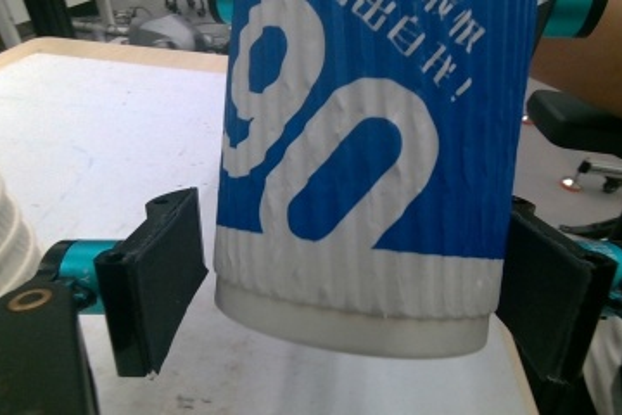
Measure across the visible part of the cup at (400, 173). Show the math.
Actual size ~ 5.9 cm
Opposite edges: (221, 159), (512, 182)
Size in the image = sqrt((512 - 221)**2 + (182 - 159)**2) = 292 px
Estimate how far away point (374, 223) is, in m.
0.07
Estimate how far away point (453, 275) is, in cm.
7.1
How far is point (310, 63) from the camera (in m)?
0.07
